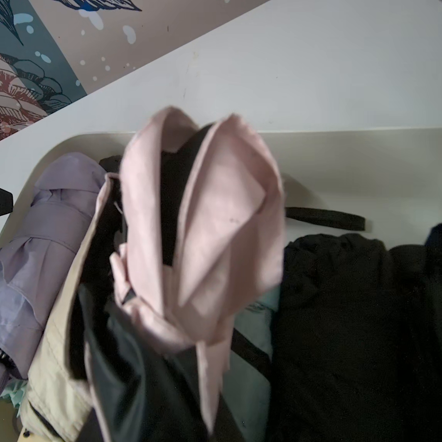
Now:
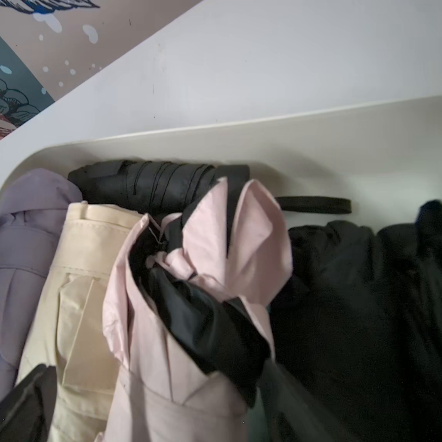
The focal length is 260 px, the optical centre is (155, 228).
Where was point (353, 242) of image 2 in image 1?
[364, 253]
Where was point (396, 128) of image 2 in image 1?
[416, 155]
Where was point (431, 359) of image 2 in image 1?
[426, 366]
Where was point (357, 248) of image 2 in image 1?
[368, 259]
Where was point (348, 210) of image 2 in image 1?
[361, 227]
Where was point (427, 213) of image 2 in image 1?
[437, 235]
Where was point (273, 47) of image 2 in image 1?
[305, 67]
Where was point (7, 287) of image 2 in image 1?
[42, 255]
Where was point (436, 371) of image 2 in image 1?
[430, 378]
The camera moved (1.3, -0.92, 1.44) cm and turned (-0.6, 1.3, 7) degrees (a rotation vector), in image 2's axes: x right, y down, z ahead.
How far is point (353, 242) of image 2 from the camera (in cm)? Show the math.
In image 1: (364, 253)
Lens distortion: small
With the camera's turn undone = (364, 253) rotated by (0.6, -1.3, -7) degrees = (356, 225)
Disparity in y = 225 - 242 = -17 px
Pixels from centre = 225 - 228 = -3 px
Depth = (focal length * move down - pixels from centre * move ahead) / disparity = (260 * (-0.92) - (-3) * 1.44) / (-17) = (-239.2 - (-4.32)) / (-17) = -234.88 / (-17) = 13.8 cm
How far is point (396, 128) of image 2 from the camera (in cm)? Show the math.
In image 1: (416, 155)
Lens distortion: small, but non-square pixels can throw off triangulation
Estimated depth: about 15.5 cm
